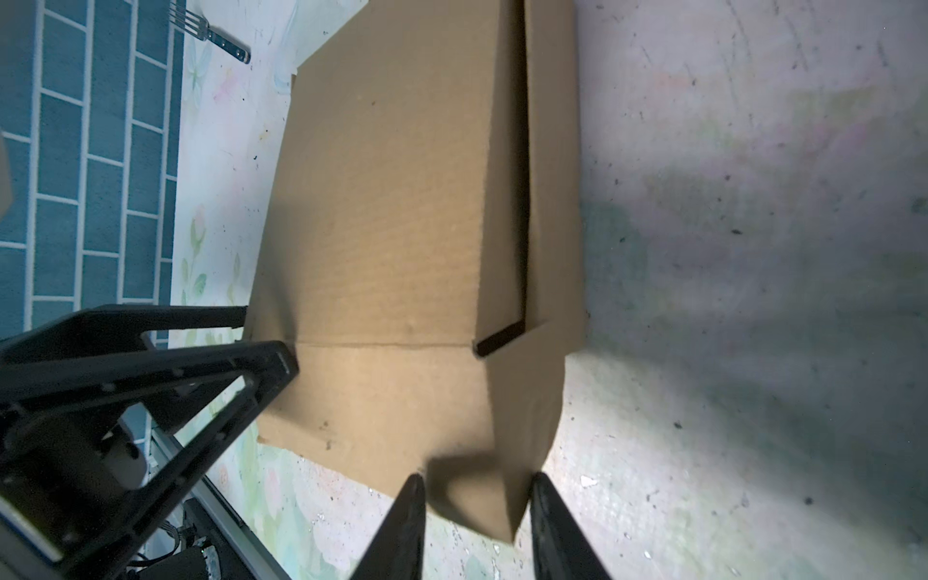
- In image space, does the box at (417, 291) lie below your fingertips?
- No
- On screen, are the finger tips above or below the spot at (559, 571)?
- Above
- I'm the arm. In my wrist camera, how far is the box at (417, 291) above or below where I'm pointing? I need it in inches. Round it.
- Up 2 inches
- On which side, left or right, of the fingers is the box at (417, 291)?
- Left
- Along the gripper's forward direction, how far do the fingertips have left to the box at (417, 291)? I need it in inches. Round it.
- Roughly 1 inch
